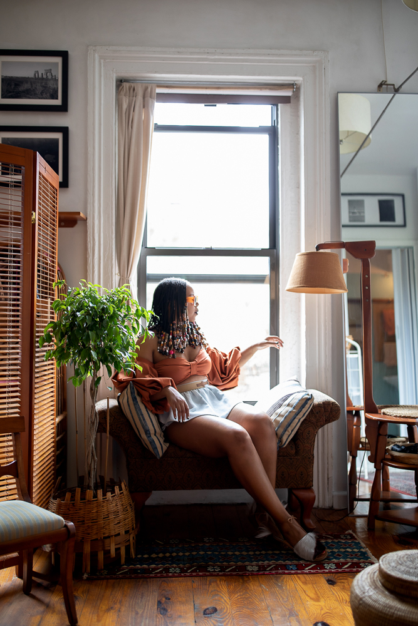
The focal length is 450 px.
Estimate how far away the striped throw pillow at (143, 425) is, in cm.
233.4
